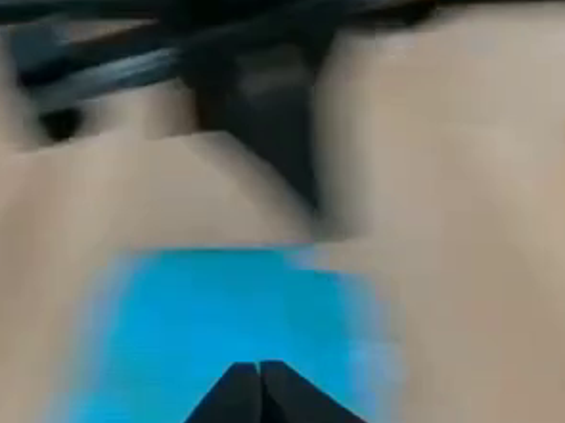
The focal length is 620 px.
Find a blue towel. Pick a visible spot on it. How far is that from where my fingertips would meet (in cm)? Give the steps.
Where the fingertips would meet: at (253, 385), depth ≈ 10.9 cm
Blue towel: at (198, 309), depth ≈ 26.2 cm
Forward = object depth - fingertip depth = 26.2 - 10.9 = 15.3 cm
Right of the fingertips ≈ -0.8 cm
Down from the fingertips ≈ -0.6 cm
Distance = √(forward² + right² + down²) = √(15.3² + (-0.8)² + (-0.6)²) = 15.3 cm
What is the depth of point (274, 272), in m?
0.277
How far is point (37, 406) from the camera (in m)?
0.229
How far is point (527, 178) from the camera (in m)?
0.321
